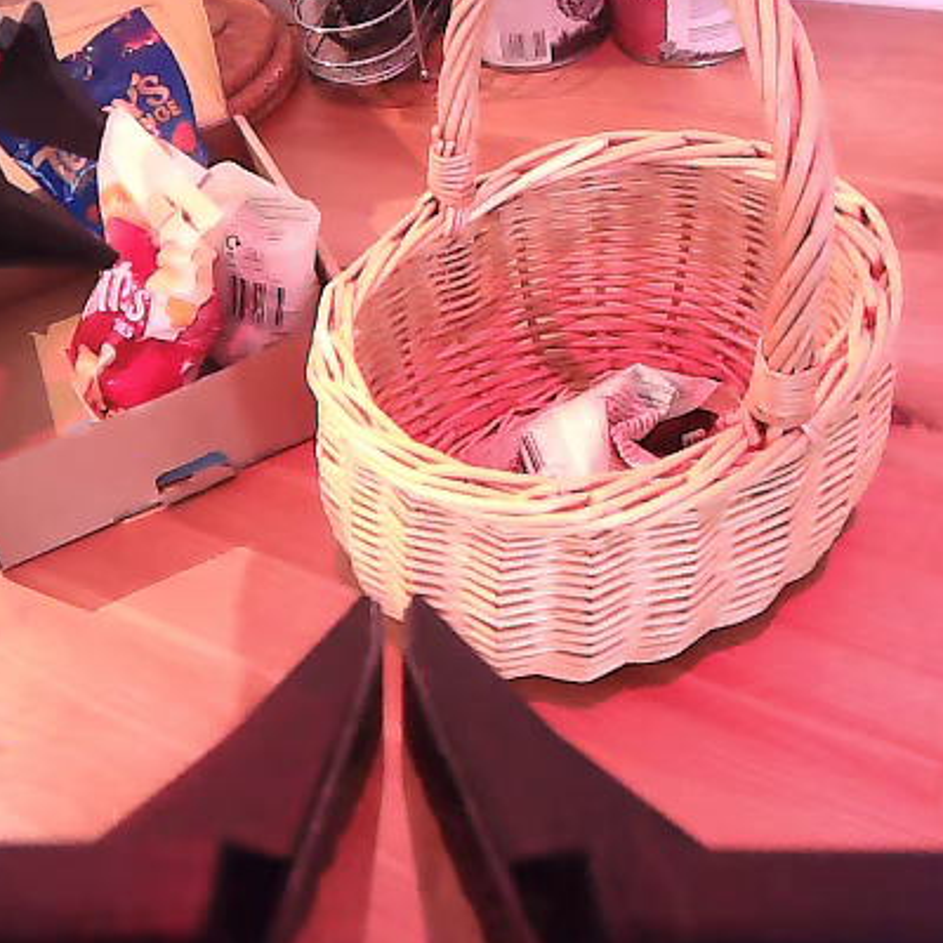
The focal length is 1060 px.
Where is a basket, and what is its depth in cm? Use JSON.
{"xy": [592, 543], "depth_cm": 32.9}
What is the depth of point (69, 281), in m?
0.640
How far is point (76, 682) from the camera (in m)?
0.452
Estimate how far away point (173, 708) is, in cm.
43.4
